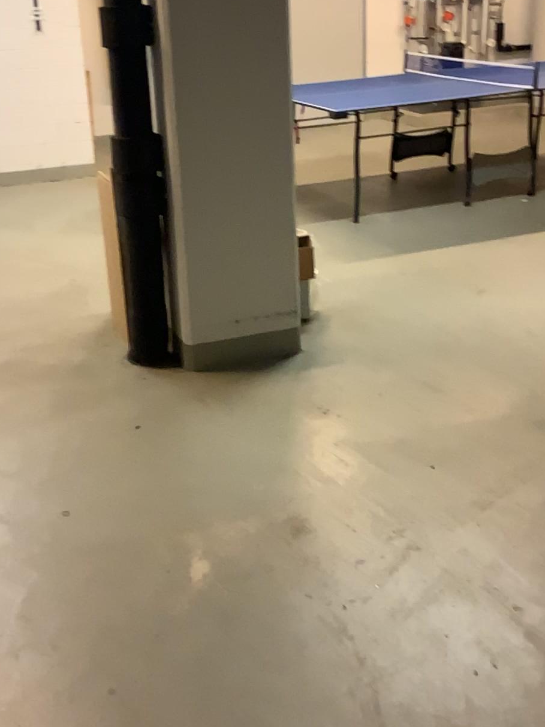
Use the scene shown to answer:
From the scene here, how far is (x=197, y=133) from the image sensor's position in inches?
142

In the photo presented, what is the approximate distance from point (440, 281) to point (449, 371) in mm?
1237

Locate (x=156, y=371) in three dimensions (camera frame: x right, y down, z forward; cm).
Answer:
(-47, 3, 391)

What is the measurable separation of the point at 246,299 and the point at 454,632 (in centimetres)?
185

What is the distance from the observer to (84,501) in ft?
9.76

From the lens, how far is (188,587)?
2557 millimetres

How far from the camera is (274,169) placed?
3.73 metres

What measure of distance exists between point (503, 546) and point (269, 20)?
2071 mm

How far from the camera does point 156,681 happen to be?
223 centimetres

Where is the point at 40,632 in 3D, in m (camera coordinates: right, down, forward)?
(-0.57, 0.66, 2.41)

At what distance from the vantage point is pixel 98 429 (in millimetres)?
3432

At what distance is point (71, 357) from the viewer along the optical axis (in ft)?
13.3

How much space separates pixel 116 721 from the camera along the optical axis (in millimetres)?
2119

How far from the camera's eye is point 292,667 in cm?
226

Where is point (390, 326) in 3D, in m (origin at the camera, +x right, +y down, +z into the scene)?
(0.53, -0.17, 4.33)

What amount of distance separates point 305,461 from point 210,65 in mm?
1506
